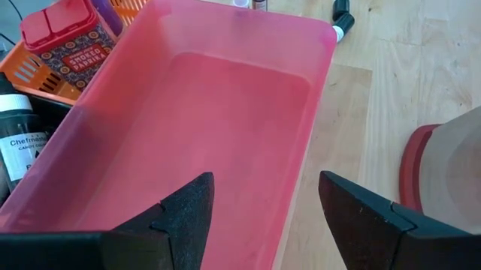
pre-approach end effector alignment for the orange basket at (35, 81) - 23 centimetres left; 2 centimetres up.
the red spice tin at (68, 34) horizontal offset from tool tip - 16 centimetres left.
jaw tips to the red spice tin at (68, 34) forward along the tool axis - 13 centimetres.
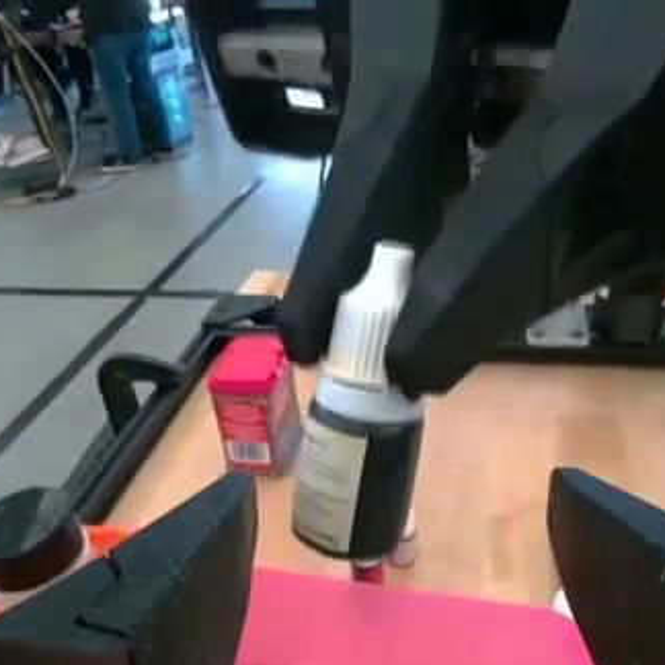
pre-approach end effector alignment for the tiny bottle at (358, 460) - 1 centimetre left; 1 centimetre up.
